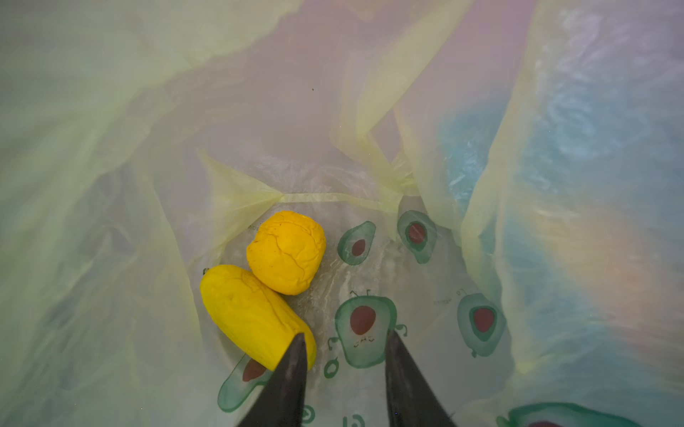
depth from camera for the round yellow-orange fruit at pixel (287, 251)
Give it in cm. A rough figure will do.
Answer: 21 cm.
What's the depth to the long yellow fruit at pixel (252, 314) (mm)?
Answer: 193 mm.
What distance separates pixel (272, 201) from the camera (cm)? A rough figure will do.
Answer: 29 cm.
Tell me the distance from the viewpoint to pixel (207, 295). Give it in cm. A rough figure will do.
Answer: 20 cm.
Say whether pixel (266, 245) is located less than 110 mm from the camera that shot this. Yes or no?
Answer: No.
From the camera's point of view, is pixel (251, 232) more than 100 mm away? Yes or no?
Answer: Yes.
